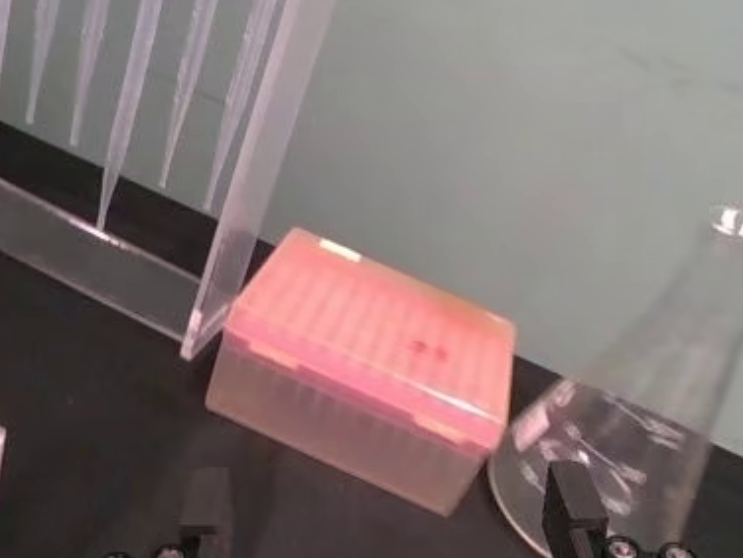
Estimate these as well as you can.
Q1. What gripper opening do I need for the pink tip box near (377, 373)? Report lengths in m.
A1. The pink tip box near (377, 373): about 0.115 m.

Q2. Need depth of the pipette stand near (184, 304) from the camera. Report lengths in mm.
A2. About 371 mm.

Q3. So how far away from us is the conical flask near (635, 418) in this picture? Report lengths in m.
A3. Close to 0.292 m.

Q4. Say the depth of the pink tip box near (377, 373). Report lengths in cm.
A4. I'd say 30.2 cm.

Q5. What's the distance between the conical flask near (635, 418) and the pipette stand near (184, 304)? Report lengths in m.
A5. About 0.205 m, straight-line.

